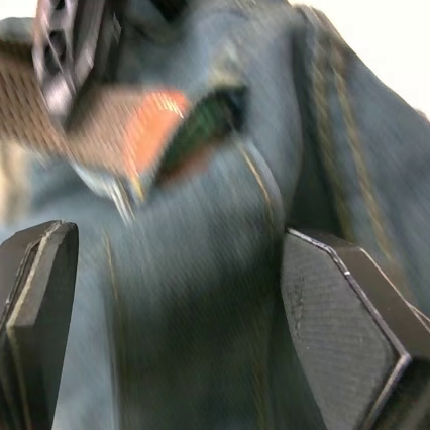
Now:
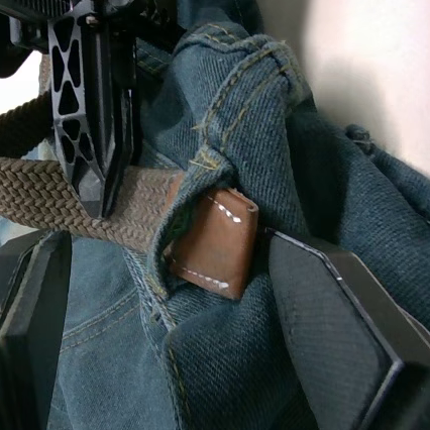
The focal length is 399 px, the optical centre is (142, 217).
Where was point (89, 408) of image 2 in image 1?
hidden
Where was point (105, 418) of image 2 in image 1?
hidden
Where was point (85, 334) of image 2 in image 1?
hidden
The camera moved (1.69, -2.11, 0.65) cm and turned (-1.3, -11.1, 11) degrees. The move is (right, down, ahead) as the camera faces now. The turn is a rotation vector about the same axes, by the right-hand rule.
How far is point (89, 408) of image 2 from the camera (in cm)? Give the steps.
Same point in image 1: hidden, so can't triangulate
Depth by eye ~ 20.1 cm
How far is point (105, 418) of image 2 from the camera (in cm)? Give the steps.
Same point in image 1: hidden, so can't triangulate
Depth by eye ~ 18.8 cm
